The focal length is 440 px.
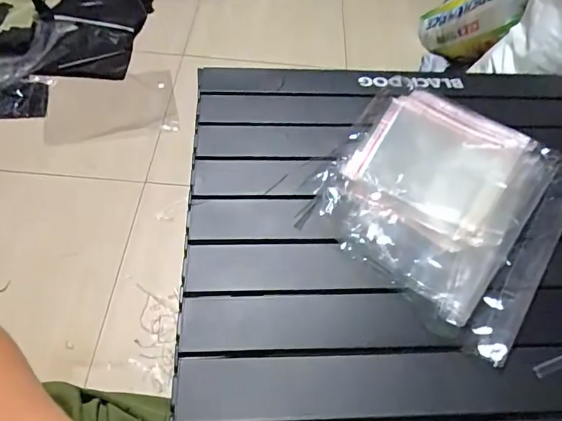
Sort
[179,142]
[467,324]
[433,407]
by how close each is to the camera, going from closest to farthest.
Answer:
[433,407], [467,324], [179,142]

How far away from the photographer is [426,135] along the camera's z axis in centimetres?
54.8

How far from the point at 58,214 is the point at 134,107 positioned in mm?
363

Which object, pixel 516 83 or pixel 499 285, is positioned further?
pixel 516 83

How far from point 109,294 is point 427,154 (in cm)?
67.1

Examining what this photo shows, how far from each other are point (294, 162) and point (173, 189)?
581 millimetres

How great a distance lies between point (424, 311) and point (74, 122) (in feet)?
3.363

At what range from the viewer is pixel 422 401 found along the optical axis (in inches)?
14.74

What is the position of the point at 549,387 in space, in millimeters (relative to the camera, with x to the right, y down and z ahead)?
(235, 156, 388)

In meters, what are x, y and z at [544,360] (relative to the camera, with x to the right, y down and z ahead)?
(0.240, 0.137, 0.403)

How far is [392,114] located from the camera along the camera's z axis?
56.0 centimetres

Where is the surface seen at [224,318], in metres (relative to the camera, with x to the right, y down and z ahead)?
(-0.052, 0.100, 0.406)

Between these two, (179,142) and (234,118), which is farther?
(179,142)

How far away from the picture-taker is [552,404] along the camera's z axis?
0.378 m

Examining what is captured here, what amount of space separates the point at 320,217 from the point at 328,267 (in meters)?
0.057

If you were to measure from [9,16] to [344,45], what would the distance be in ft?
5.446

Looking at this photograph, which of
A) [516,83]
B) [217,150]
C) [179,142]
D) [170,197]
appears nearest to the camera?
[217,150]

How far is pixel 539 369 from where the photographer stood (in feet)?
1.306

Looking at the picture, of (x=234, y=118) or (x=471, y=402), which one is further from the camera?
(x=234, y=118)

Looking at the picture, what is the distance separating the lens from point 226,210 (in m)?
0.480

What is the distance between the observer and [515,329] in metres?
0.414

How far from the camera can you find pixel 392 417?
366 mm

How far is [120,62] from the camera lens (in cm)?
133.2
